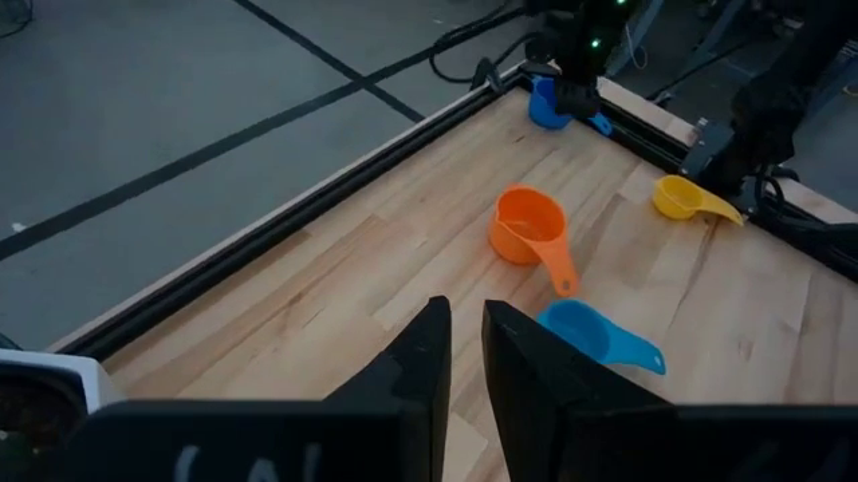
> What move in the plane normal to the approach direction makes the tool tip face the light blue cup located at column 611, row 346 head-on?
A: right by 16.5 cm, then up by 18.2 cm B: right by 16.5 cm, then down by 18.2 cm C: left by 16.5 cm, then up by 18.2 cm D: left by 16.5 cm, then down by 18.2 cm
B
> How far ahead, along the approach direction, is the light blue cup located at column 611, row 346 from the gripper fingers?
A: 53.6 cm B: 26.8 cm
B
> distance left right from fingers to the orange cup located at column 538, row 212?
A: right by 11.6 cm B: left by 11.6 cm
A
> From fingertips to the handle located at column 553, row 252, what's the distance?
A: 67.1 cm B: 21.3 cm C: 37.8 cm D: 12.0 cm
C
> what's the forward distance to the orange cup located at column 538, row 212 from the fingertips along the approach axis
A: 64.3 cm B: 40.6 cm C: 16.2 cm D: 25.6 cm
B
